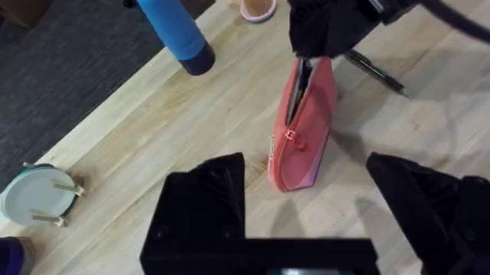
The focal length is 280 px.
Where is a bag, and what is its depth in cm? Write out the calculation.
Position in the image: (307, 105)
Endpoints: (276, 117), (328, 130)
Span in the image = √((328 - 276)² + (130 - 117)²) = 54 px
True span ≈ 8.7 cm
Distance = focal length × true span / span in the image = 280 × 8.7 / 54 = 45.1 cm
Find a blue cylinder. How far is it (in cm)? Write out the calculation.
Position in the image: (172, 22)
Endpoints: (163, 41), (194, 21)
Span in the image = √((194 - 163)² + (41 - 21)²) = 37 px
True span ≈ 6.9 cm
Distance = focal length × true span / span in the image = 280 × 6.9 / 37 = 52.2 cm
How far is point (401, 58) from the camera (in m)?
0.492
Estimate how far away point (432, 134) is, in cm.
43.3
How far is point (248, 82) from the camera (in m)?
0.567
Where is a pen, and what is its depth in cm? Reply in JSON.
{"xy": [357, 59], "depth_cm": 50.7}
